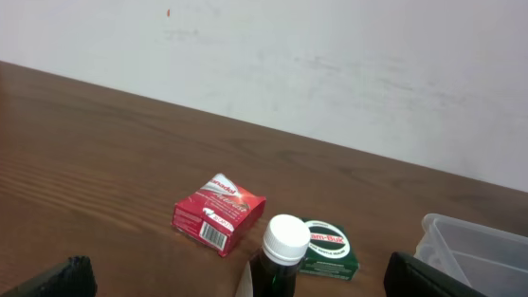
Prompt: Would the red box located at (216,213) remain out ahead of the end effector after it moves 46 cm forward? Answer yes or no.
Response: no

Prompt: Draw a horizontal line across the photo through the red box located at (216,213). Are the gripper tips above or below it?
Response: In the photo, the gripper tips are below the red box located at (216,213).

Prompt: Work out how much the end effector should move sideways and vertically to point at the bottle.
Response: Move 2.4 cm to the right and 9.9 cm down to align with the bottle.

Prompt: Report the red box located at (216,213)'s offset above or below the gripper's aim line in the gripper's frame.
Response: The up/down offset of the red box located at (216,213) from the tool axis, in the gripper frame, is 11.6 cm down.

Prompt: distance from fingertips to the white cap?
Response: Looks like 11.6 cm.

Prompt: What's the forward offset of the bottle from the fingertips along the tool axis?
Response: 8.4 cm along the approach axis.

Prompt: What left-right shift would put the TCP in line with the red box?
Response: Should be 1.7 cm to the left.

